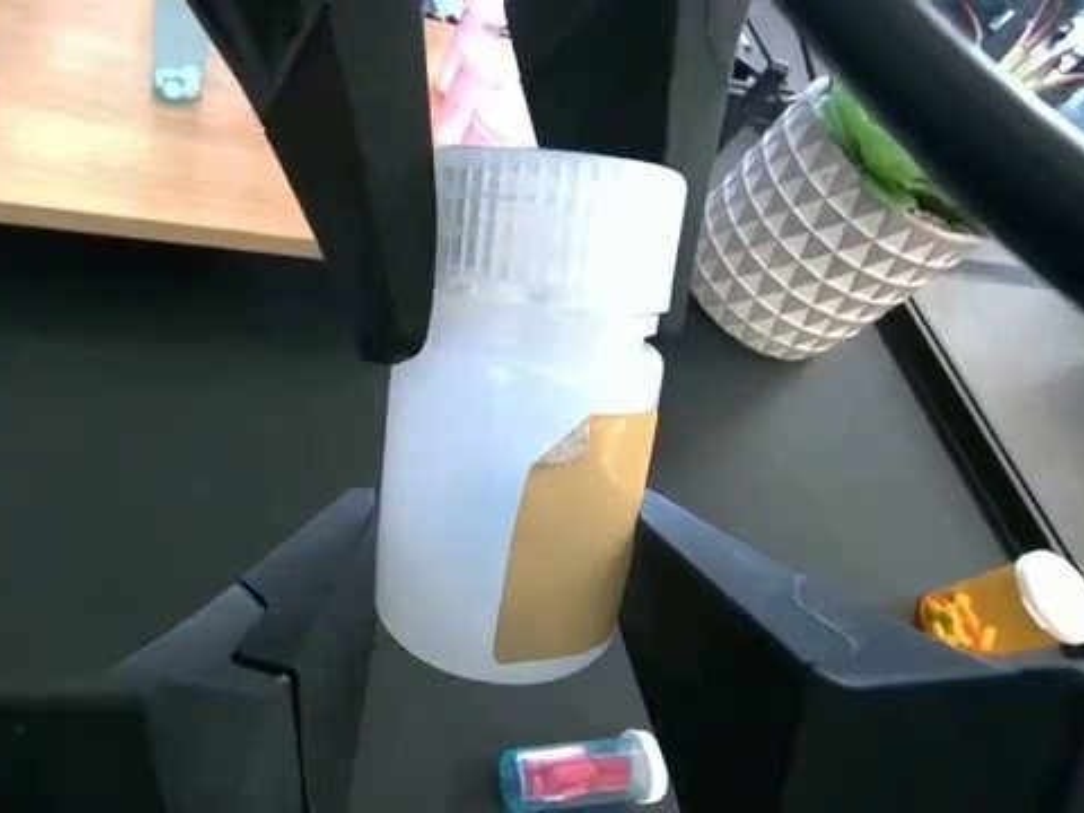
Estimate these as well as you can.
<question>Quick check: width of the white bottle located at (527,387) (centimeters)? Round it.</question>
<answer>Around 3 cm.</answer>
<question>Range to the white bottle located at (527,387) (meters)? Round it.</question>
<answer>Around 0.08 m.</answer>
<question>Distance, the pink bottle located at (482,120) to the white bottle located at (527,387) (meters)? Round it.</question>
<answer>Around 0.34 m.</answer>
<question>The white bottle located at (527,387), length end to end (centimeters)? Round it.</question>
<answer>Around 6 cm.</answer>
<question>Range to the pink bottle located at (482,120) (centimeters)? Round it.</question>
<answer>Around 39 cm.</answer>
